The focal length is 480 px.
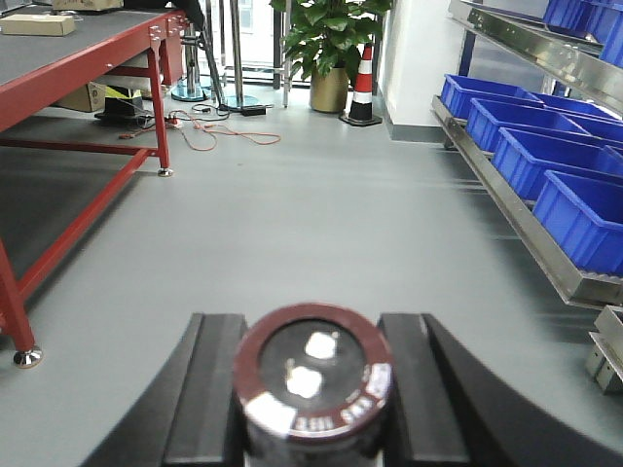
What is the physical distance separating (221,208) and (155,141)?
0.910 meters

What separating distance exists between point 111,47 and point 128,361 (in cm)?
116.9

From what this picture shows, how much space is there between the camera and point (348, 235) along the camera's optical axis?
2.144 m

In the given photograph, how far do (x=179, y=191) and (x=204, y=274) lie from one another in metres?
0.728

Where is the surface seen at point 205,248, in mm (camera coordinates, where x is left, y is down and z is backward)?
(442, 129, -2022)

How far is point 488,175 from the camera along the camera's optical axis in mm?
2013

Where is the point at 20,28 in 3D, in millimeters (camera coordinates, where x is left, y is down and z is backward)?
(1123, -734, -1875)

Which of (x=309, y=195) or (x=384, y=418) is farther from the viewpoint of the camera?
(x=309, y=195)

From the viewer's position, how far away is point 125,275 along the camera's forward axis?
184.6 cm

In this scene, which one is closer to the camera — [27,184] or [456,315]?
[456,315]

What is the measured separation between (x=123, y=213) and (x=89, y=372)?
0.946 meters

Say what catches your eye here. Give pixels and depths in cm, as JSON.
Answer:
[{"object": "cylindrical capacitor", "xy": [309, 375], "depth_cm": 9.2}, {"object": "shelf", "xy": [527, 226], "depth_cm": 164.9}, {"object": "blue bins", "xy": [584, 220], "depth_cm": 137.8}]

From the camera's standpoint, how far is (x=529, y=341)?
5.371ft

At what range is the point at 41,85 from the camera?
4.704ft

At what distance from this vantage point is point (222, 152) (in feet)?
9.478

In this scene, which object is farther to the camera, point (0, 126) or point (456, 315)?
point (456, 315)

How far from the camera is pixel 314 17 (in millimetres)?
3135

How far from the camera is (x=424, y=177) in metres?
2.680
